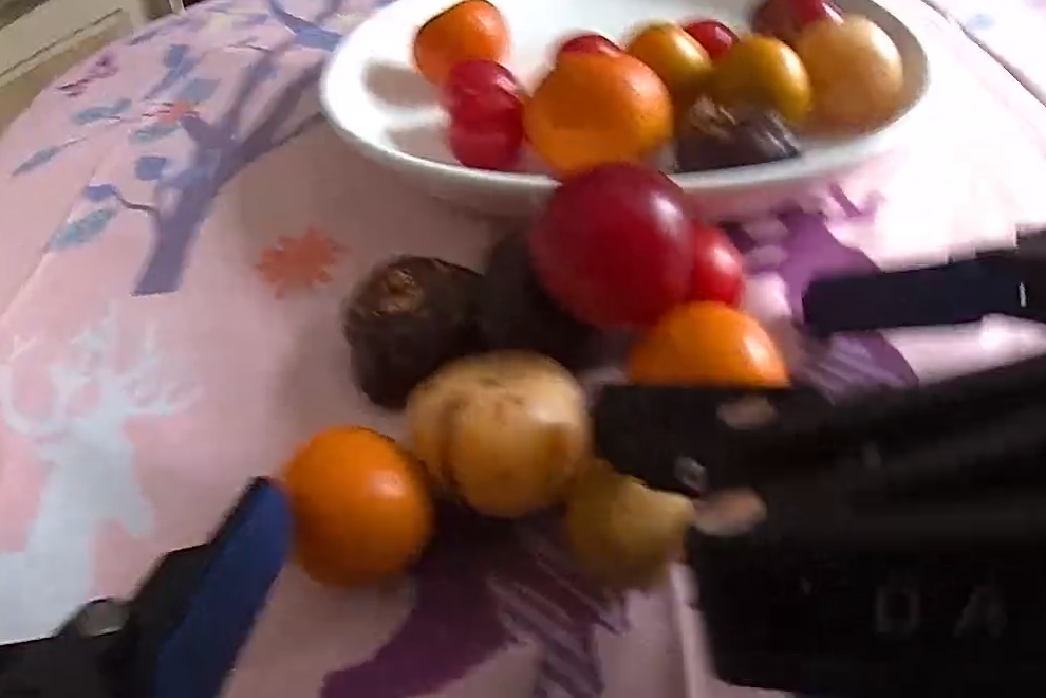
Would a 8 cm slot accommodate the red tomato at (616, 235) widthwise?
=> Yes
